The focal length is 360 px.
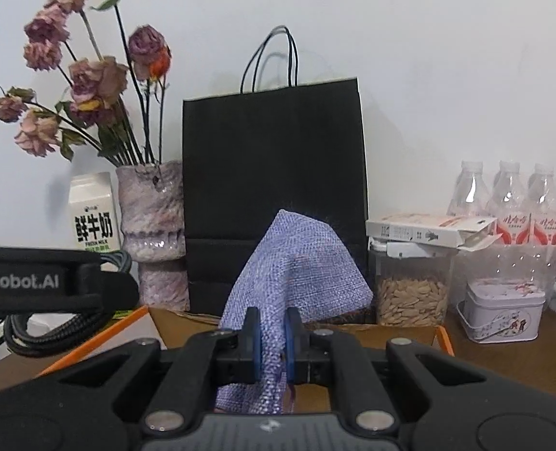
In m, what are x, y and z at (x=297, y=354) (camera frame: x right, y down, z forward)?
(0.006, 0.036, 0.096)

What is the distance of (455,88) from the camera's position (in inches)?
17.95

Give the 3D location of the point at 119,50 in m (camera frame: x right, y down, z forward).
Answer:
(-0.308, -0.344, 0.593)

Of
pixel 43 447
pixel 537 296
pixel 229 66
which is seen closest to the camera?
pixel 43 447

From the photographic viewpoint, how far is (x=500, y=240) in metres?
0.434

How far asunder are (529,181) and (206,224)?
1.593 ft

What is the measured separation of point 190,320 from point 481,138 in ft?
1.542

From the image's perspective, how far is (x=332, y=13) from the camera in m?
0.483

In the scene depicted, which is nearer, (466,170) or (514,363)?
(514,363)

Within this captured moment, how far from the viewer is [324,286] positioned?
18.0 cm

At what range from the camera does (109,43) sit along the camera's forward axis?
1.955 feet

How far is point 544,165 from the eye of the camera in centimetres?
41.8

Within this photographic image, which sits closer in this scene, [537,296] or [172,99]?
[537,296]

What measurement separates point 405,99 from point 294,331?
1.535ft

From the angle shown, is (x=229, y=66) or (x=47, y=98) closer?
(x=229, y=66)

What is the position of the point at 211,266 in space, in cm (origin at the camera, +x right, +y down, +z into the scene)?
(-9.3, 5.8, 49.6)

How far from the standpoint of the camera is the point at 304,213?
442mm

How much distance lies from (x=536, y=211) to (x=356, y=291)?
0.413 metres

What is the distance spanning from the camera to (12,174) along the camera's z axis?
0.743 meters

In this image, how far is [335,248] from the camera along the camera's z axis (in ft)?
0.617

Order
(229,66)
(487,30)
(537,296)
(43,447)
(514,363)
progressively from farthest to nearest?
1. (229,66)
2. (487,30)
3. (537,296)
4. (514,363)
5. (43,447)

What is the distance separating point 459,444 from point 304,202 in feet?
1.314
